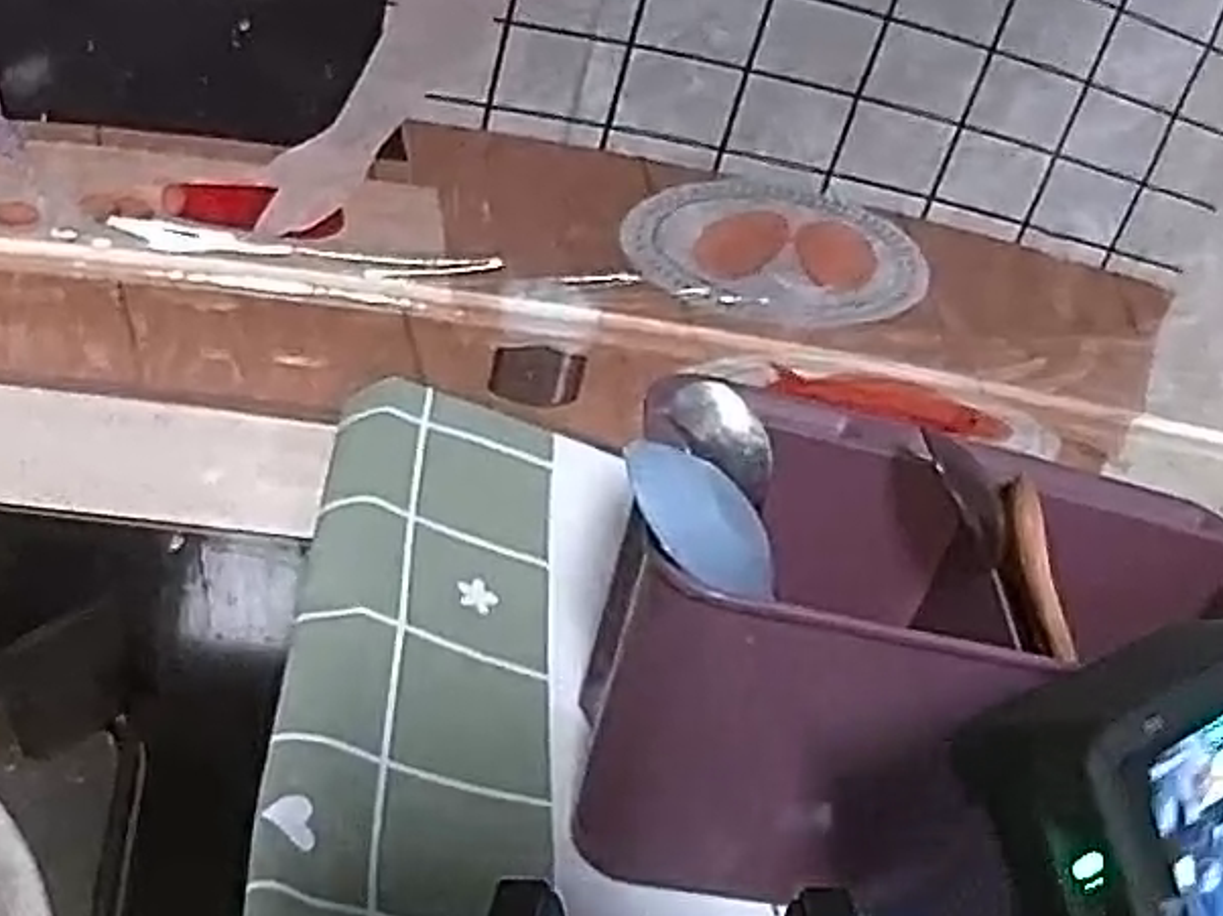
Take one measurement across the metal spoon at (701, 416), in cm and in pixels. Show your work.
True size ≈ 3.5 cm
Edges: (662, 389), (773, 465)
Apparent size = sqrt((773 - 662)^2 + (465 - 389)^2) = 135 px
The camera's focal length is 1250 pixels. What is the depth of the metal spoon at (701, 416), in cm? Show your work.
Depth = focal length * true size / apparent size = 1250 * 3.5 / 135 = 32.4 cm
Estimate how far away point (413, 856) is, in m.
0.32
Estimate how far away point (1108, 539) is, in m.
0.35
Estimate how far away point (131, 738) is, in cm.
31.2
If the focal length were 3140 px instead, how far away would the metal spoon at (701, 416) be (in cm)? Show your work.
Depth = focal length * true size / apparent size = 3140 * 3.5 / 135 = 81.4 cm
